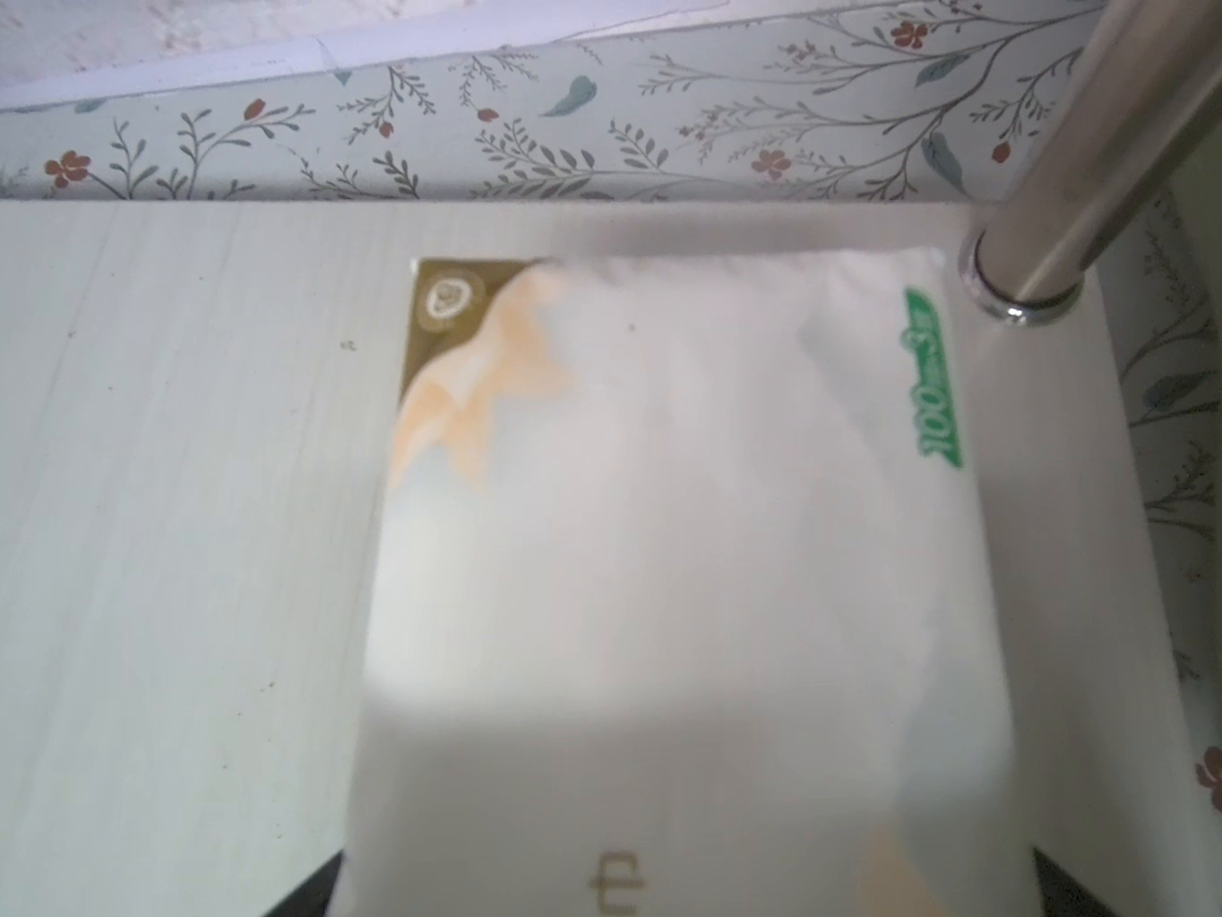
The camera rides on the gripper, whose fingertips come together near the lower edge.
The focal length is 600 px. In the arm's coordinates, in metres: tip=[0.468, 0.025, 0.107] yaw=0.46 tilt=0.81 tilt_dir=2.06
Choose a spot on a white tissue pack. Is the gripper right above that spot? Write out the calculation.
White tissue pack: pixel (739, 419)
Where the gripper would land: (690, 870)
Error right in the image: about 0.008 m
Error up in the image: about 0.056 m
Image right, in the arm's axes = (cos(yaw), sin(yaw)) = (cos(0.46), sin(0.46)) = (0.896, 0.444)
Image up, in the arm's axes = (-sin(yaw), cos(yaw)) = (-0.444, 0.896)
Move = error right * image right + error up * image up = 0.008 * (0.896, 0.444) + 0.056 * (-0.444, 0.896) = (-0.018, 0.054) m
Goal = tip + move = (0.468, 0.025) + (-0.018, 0.054) = (0.450, 0.079) m
Distance to move = sqrt((-0.018)^2 + 0.054^2) = 0.057 m
Lined up (within 0.02 m)? 0.057 >= 0.02, so no
